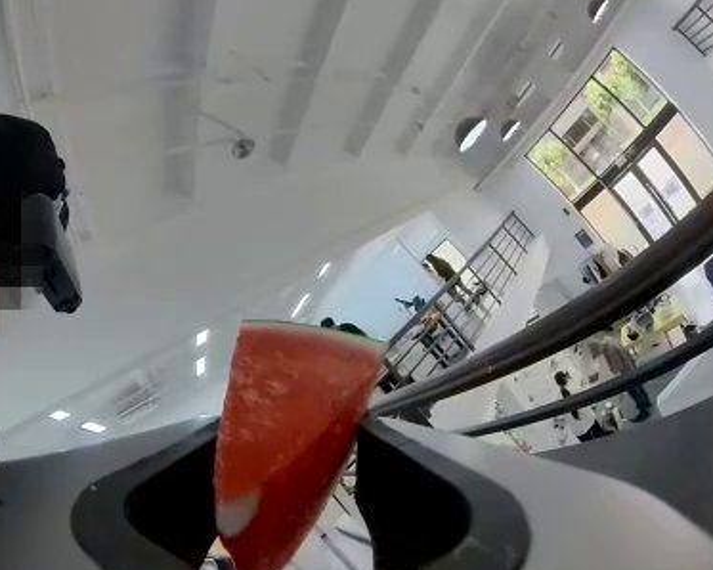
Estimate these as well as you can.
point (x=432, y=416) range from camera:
292 centimetres
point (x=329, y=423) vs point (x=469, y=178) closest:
point (x=329, y=423)
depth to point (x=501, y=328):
398 centimetres
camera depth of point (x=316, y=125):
342 centimetres
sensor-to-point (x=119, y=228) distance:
220 centimetres
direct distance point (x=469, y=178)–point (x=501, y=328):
416 centimetres
